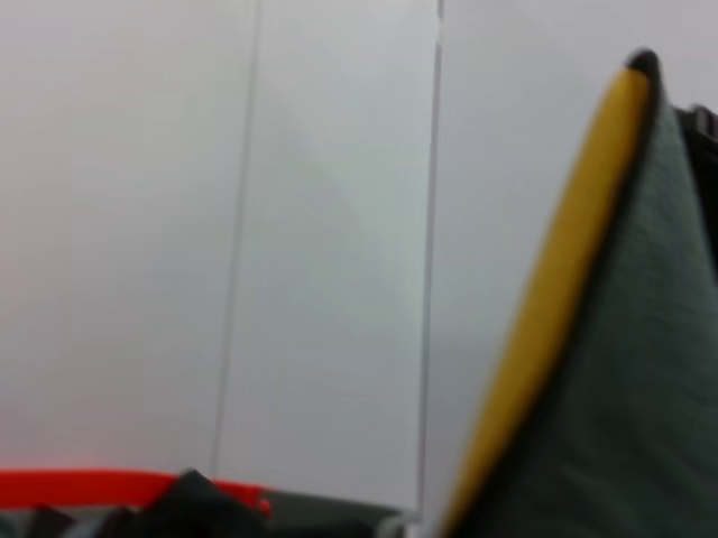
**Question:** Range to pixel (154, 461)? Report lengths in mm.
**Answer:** 543 millimeters

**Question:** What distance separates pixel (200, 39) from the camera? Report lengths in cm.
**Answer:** 65.2 centimeters

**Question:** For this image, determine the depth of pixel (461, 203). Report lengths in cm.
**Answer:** 93.2 centimeters

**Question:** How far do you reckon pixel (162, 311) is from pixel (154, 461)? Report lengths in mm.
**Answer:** 121 millimeters

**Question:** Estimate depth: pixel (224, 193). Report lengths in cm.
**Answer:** 65.2 centimeters

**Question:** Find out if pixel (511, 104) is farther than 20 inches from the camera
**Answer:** Yes

